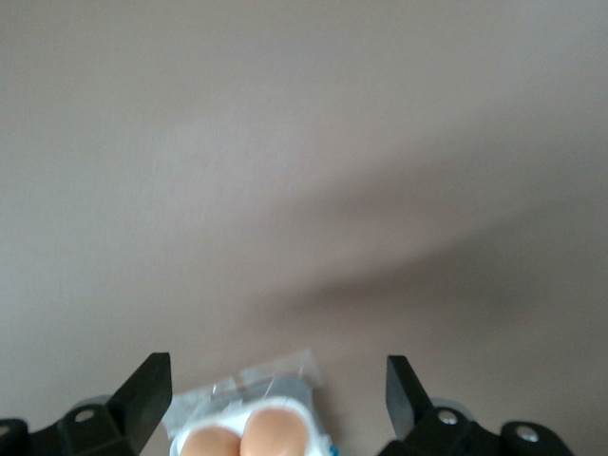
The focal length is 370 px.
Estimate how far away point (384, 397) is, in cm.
26.9
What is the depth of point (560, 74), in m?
0.224
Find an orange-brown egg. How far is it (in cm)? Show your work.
Location: (275, 431)
Opposite edges: (244, 432), (307, 432)
Apparent size = 307 - 244 = 63 px
Physical size ~ 4.1 cm
Depth = focal length * physical size / apparent size = 370 * 4.1 / 63 = 24.1 cm
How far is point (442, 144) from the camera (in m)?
0.237
